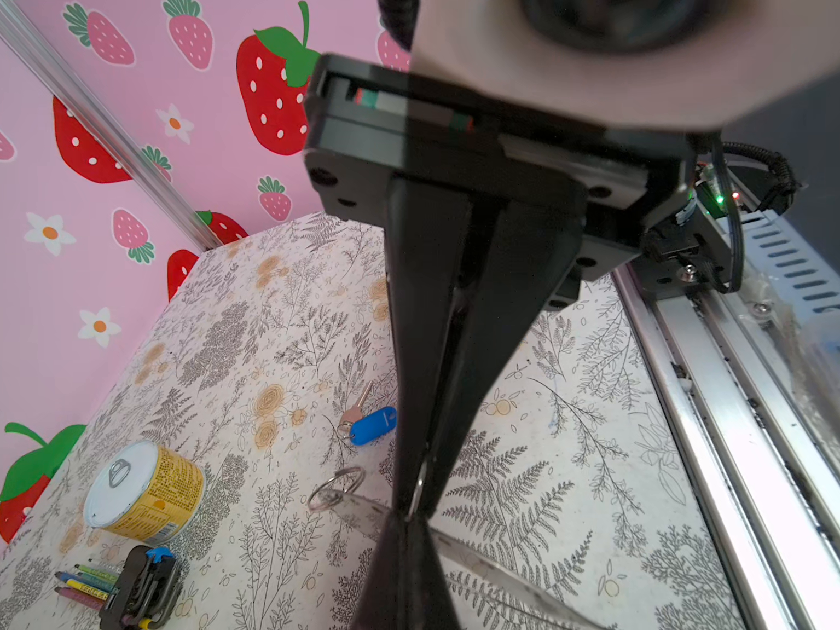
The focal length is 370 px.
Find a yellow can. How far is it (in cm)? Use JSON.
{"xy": [147, 492], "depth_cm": 32.0}
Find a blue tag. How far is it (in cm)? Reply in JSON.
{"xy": [377, 424], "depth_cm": 33.3}
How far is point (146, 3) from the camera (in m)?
0.528
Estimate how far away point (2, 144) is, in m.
0.537
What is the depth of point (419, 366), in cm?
9.1
